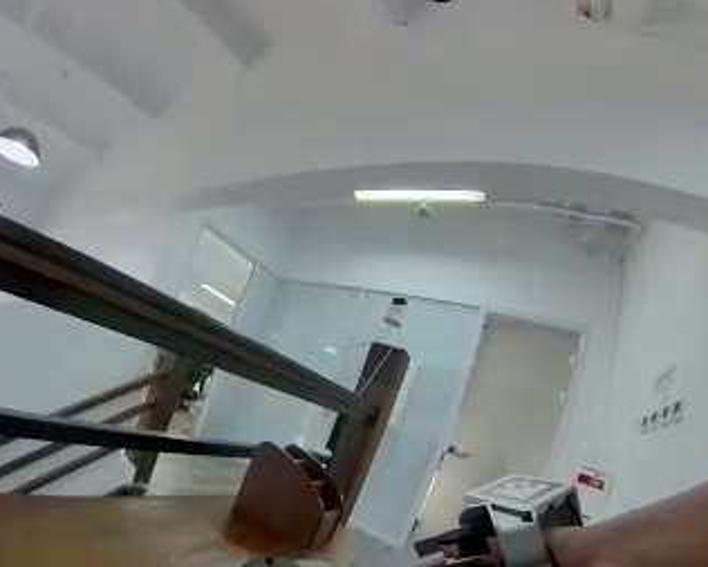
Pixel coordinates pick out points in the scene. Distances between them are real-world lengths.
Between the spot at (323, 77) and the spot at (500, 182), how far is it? about 1.53 m
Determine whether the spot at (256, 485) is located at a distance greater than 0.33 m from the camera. yes
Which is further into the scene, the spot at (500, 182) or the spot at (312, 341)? the spot at (312, 341)
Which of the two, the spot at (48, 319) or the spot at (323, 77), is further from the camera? the spot at (323, 77)
